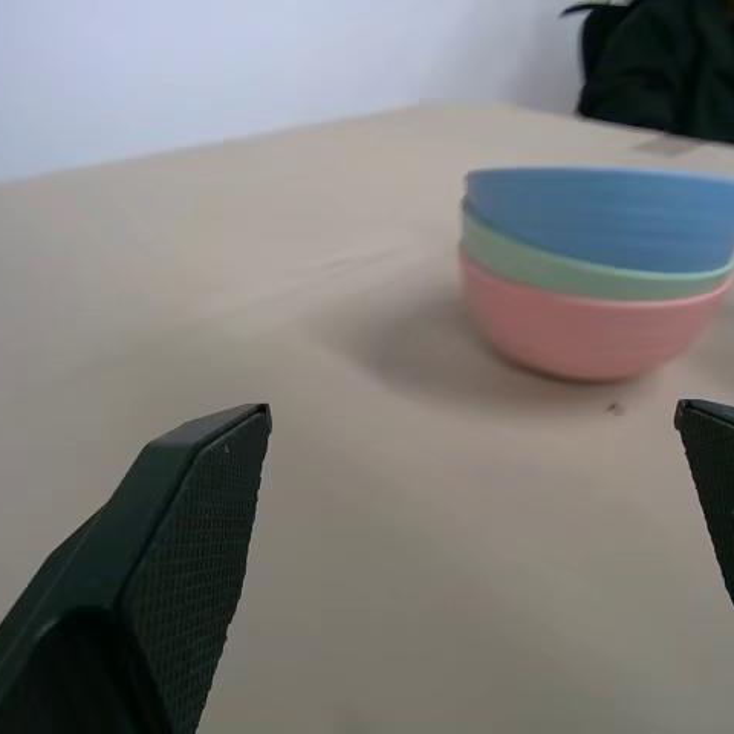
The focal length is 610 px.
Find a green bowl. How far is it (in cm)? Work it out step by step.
Pixel: (499, 253)
Opposite edges: (462, 239), (711, 291)
Size in pixels = √((711 − 462)² + (291 − 239)²) = 254 px
Real size ≈ 11.3 cm
Distance = focal length × real size / size in pixels = 610 × 11.3 / 254 = 27.1 cm
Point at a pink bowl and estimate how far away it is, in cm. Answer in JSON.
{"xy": [574, 337], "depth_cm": 26.3}
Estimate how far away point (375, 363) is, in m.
0.305
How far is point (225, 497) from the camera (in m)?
0.081
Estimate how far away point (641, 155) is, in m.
0.720
